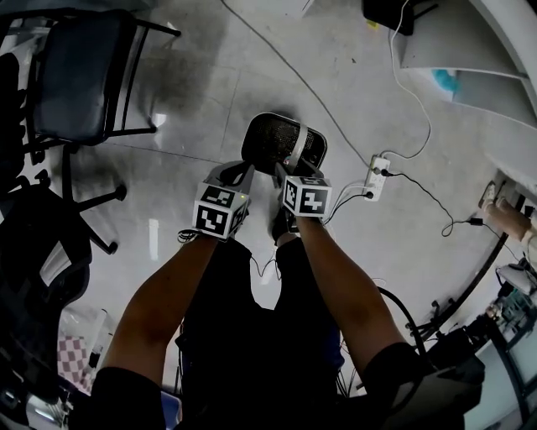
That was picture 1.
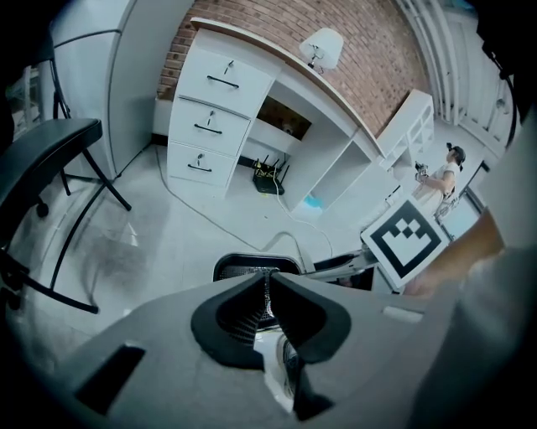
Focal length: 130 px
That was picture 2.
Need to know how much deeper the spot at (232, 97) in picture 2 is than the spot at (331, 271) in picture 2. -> Around 21.3 cm.
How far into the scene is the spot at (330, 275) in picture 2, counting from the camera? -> Around 13.2 cm.
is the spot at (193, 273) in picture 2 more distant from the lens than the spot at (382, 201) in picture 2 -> No.
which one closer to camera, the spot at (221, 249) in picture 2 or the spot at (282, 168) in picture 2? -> The spot at (221, 249) in picture 2.
